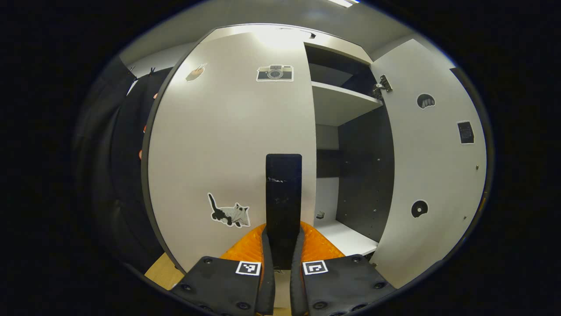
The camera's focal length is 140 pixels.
### What's the camera's distance to the surface at column 243, row 93?
a: 35cm b: 17cm
b

### So how far away from us is the surface at column 360, row 218 in this picture?
a: 37cm b: 56cm
a

### Please tell me the depth of the surface at column 259, row 117 as seen from the camera.
a: 11cm b: 17cm c: 7cm
b

### The surface at column 239, row 89 closer than 40cm to the lens?
a: Yes b: No
a

### What's the range from the camera to the surface at column 383, row 164?
a: 21cm b: 31cm
b

### How far is the surface at column 322, row 114 from where the picture was taken?
a: 24cm b: 84cm c: 45cm d: 158cm
c

### How far does the surface at column 318, row 224 lie from the point of view of this shot?
a: 97cm b: 48cm c: 24cm
b

